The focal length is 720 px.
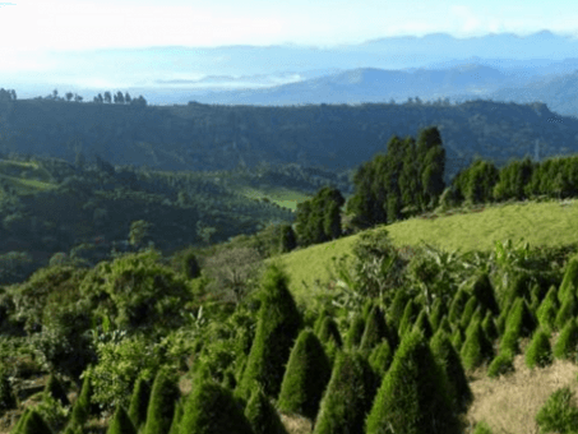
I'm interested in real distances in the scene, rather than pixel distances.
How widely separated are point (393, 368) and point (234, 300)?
57.7m

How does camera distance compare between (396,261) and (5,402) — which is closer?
(5,402)

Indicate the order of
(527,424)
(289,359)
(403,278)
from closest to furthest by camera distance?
1. (527,424)
2. (289,359)
3. (403,278)

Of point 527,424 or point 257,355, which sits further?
point 257,355

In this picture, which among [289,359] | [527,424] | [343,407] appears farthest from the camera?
[289,359]

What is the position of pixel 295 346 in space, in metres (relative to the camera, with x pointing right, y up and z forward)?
(0.15, -3.10, 17.20)

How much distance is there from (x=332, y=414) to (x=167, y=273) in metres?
35.3

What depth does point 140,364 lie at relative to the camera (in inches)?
1122

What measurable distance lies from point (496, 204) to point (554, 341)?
54.2m

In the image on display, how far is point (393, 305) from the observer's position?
35.6 metres

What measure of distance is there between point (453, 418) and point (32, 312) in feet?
153

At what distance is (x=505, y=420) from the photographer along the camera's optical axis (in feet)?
49.7

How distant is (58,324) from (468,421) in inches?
922

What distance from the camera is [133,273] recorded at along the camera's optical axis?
4447cm

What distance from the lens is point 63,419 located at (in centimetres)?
2945

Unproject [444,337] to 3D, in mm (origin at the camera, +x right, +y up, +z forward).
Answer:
(4673, -3629, 21796)

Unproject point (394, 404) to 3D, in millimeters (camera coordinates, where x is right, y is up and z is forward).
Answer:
(1534, -2714, 10478)

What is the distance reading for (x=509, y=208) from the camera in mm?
72624

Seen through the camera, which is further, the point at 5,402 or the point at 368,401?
the point at 5,402

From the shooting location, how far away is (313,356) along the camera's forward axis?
664 inches

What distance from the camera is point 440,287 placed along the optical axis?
4182 cm

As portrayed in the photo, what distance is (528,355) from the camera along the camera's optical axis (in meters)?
22.4

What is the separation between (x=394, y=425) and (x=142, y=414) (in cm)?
1485
